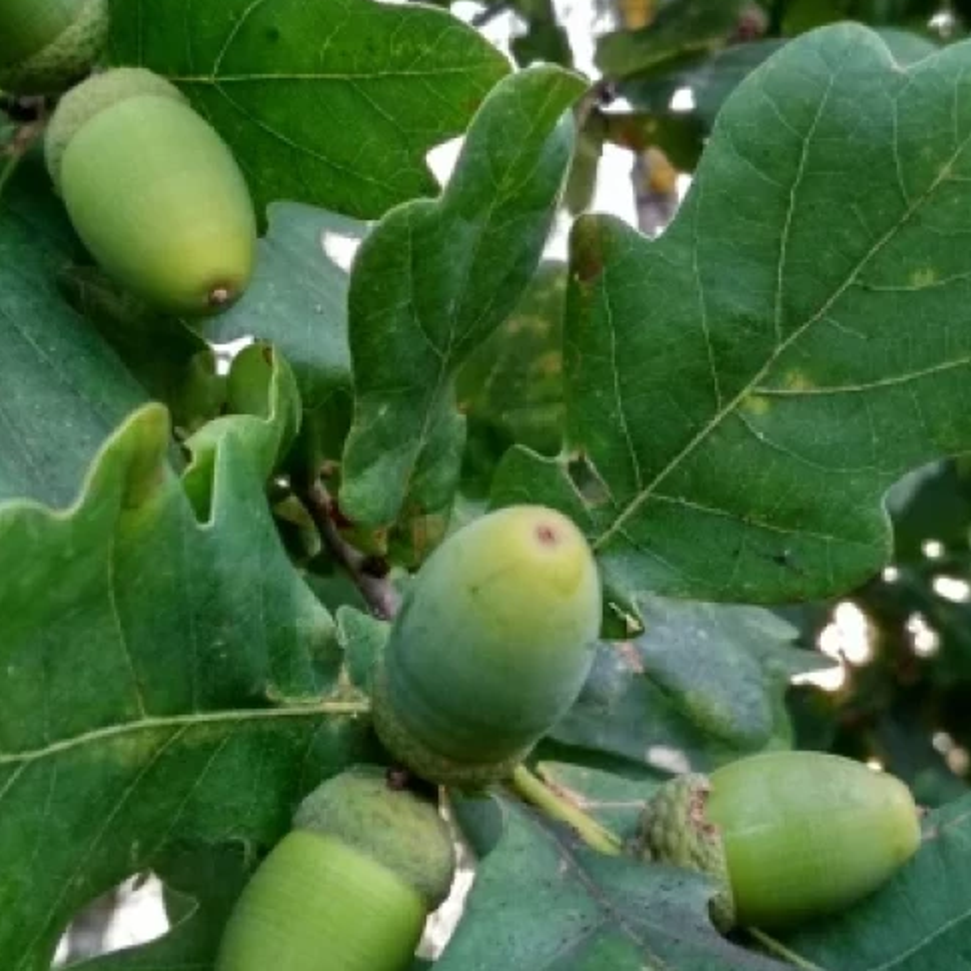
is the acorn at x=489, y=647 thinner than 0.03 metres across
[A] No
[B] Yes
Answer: [B] Yes
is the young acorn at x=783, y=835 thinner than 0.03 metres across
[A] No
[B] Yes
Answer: [B] Yes
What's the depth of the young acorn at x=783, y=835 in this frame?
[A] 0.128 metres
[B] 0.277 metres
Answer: [B] 0.277 metres
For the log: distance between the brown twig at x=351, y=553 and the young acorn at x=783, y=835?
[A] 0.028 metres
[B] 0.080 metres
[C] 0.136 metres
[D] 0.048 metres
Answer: [B] 0.080 metres
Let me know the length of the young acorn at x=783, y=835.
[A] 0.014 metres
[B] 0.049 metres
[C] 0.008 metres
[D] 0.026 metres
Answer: [D] 0.026 metres
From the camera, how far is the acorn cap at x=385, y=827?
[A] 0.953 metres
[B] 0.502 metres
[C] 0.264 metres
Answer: [C] 0.264 metres
